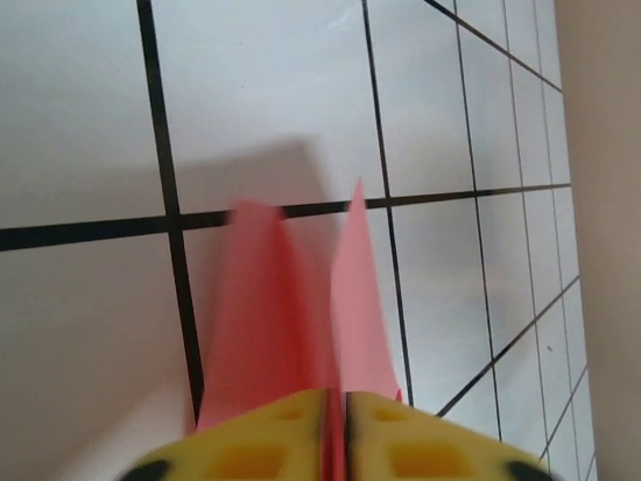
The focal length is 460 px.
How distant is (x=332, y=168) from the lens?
15.9 centimetres

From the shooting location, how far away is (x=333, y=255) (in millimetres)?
156

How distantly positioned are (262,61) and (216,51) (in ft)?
0.057

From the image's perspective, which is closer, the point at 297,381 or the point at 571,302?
the point at 297,381

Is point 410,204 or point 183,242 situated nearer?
point 183,242

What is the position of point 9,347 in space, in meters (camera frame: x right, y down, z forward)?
(-0.055, 0.019, 0.082)

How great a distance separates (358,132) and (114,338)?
114 mm

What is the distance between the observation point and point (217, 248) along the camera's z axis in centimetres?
11.9

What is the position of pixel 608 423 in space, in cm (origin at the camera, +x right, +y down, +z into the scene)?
(34.5, 21.9, 53.6)

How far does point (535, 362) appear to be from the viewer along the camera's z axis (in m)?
0.341

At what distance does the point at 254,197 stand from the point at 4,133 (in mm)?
61

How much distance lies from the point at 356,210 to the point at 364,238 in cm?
1.1

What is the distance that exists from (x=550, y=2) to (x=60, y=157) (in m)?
0.534

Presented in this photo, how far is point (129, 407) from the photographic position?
9.8cm

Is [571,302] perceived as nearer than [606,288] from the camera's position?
Yes

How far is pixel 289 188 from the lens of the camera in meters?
0.142

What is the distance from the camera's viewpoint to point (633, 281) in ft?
1.684

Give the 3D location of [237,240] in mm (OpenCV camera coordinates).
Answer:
(-22, 0, 124)

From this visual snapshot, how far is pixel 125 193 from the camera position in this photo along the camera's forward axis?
0.331 ft

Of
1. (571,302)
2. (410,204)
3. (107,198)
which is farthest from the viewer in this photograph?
(571,302)

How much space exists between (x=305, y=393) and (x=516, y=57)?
1.161ft

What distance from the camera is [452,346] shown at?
0.227m

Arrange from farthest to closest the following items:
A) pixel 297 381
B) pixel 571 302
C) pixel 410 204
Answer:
pixel 571 302 > pixel 410 204 > pixel 297 381
